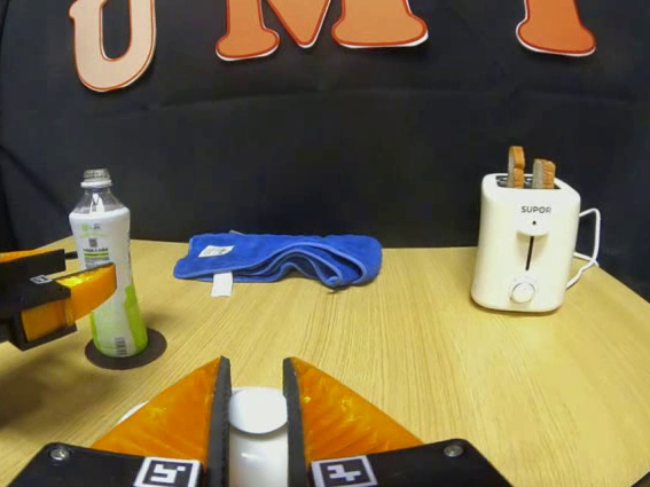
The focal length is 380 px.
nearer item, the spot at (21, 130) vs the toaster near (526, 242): the toaster near (526, 242)
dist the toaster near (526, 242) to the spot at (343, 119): 0.341 m
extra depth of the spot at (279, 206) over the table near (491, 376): 0.335 m
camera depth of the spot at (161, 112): 0.584 m
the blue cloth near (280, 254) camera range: 0.534 m
